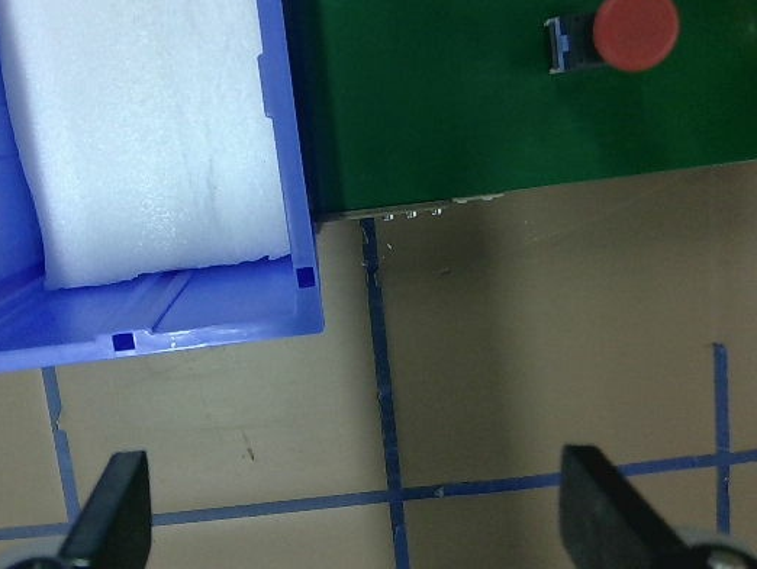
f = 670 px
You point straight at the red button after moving 0.151 m to the right and 0.132 m up.
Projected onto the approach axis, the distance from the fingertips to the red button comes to 0.183 m.
